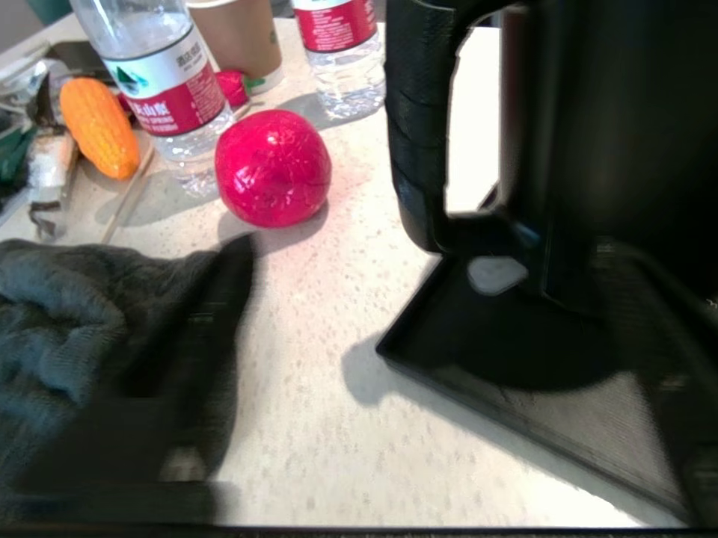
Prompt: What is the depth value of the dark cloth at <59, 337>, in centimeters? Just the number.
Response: 30.9

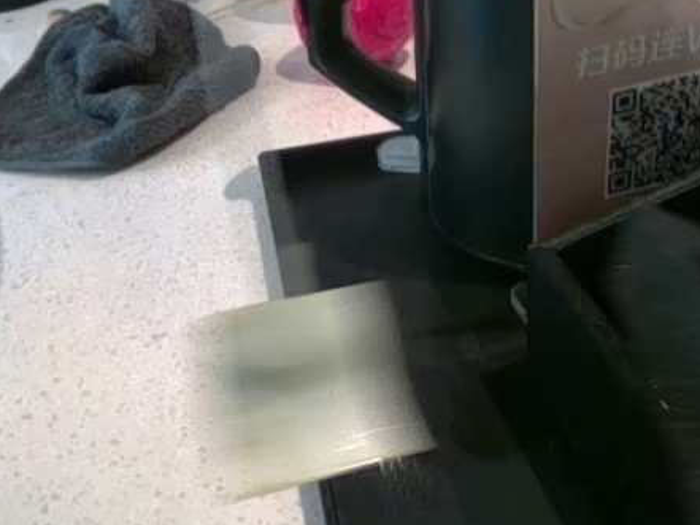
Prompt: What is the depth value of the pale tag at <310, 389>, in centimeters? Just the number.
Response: 43.0

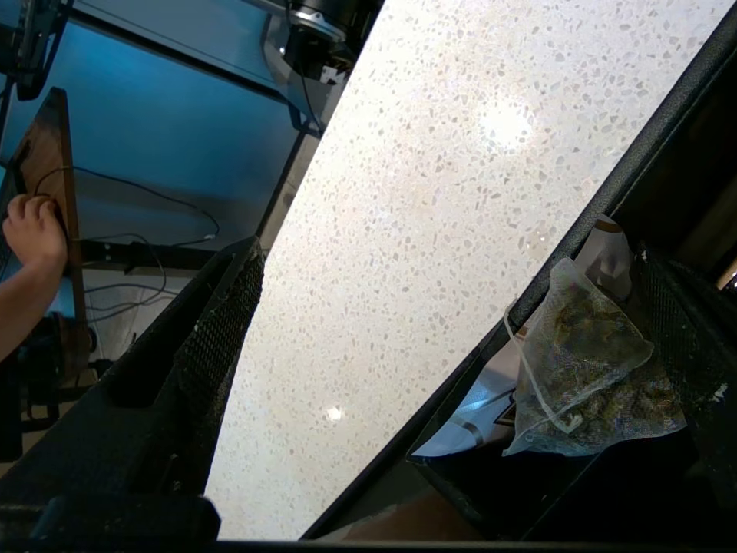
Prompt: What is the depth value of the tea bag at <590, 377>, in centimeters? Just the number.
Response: 11.7

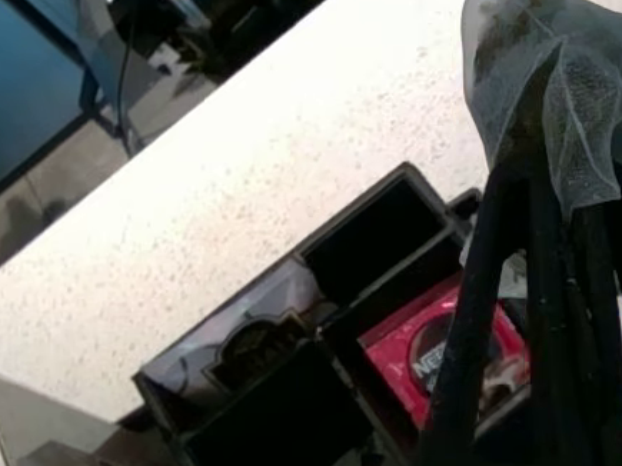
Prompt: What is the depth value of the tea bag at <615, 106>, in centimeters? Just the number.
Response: 11.5

